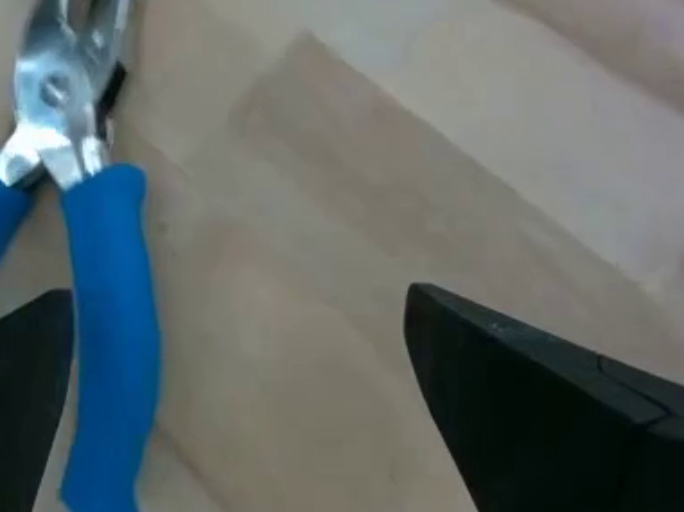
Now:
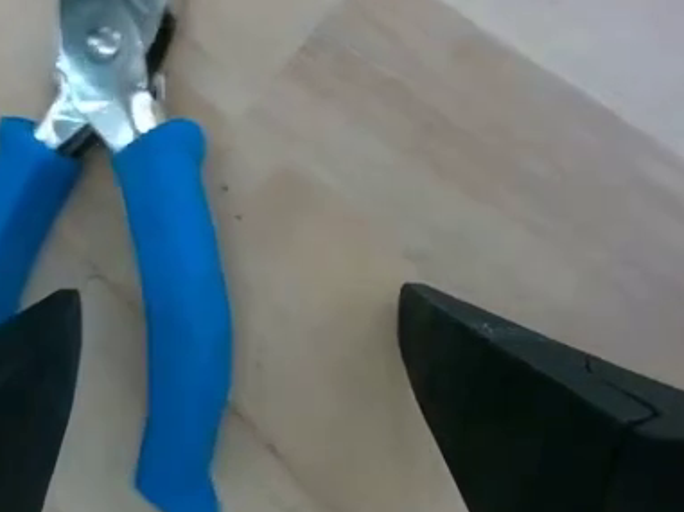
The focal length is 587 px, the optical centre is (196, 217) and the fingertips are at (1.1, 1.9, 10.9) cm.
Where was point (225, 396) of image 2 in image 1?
[152, 415]
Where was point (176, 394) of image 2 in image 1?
[104, 414]
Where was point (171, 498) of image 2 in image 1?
[93, 510]
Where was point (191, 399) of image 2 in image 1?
[117, 419]
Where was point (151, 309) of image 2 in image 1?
[85, 335]
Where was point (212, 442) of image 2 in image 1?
[138, 458]
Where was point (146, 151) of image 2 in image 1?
[93, 191]
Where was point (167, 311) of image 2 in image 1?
[103, 335]
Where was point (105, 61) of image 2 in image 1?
[59, 106]
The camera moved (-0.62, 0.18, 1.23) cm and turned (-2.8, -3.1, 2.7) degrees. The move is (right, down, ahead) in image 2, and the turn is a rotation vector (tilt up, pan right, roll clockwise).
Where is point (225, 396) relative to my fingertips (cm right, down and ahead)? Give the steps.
Same point in image 1: (152, 415)
Lens distortion: small
With the camera's turn undone = (152, 415) rotated by (2.8, 3.1, -2.7) degrees = (193, 384)
Disparity in x = 193 - 225 = -32 px
Pixels from centre = 193 - 196 = -3 px
Depth = (focal length × move right - pixels from centre × move ahead) / disparity = (587 × (-0.62) - (-3) × 1.23) / (-32) = (-363.94 - (-3.69)) / (-32) = -360.25 / (-32) = 11.3 cm
Right of the camera = (x - centre x) × depth / focal length = (225 - 196) × 11.3 / 587 = 0.6 cm
Down from the camera = (y - centre y) × depth / focal length = (396 - 217) × 11.3 / 587 = 3.4 cm
From the fingertips = (right, down, depth) - fingertips = (0.6, 3.4, 11.3) - (1.1, 1.9, 10.9) = (-0.5, 1.5, 0.4) cm
Between the fingers? maybe
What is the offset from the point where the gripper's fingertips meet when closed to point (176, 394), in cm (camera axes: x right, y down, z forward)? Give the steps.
Same point in image 1: (104, 414)
Lens distortion: small
With the camera's turn undone = (104, 414) rotated by (2.8, 3.1, -2.7) degrees = (146, 385)
Disparity in x = 146 - 176 = -30 px
Pixels from centre = 146 - 196 = -50 px
Depth = (focal length × move right - pixels from centre × move ahead) / disparity = (587 × (-0.62) - (-50) × 1.23) / (-30) = (-363.94 - (-61.5)) / (-30) = -302.44 / (-30) = 10.1 cm
Right of the camera = (x - centre x) × depth / focal length = (176 - 196) × 10.1 / 587 = -0.3 cm
Down from the camera = (y - centre y) × depth / focal length = (394 - 217) × 10.1 / 587 = 3.0 cm
From the fingertips = (right, down, depth) - fingertips = (-0.3, 3.0, 10.1) - (1.1, 1.9, 10.9) = (-1.4, 1.1, -0.8) cm
Between the fingers? yes
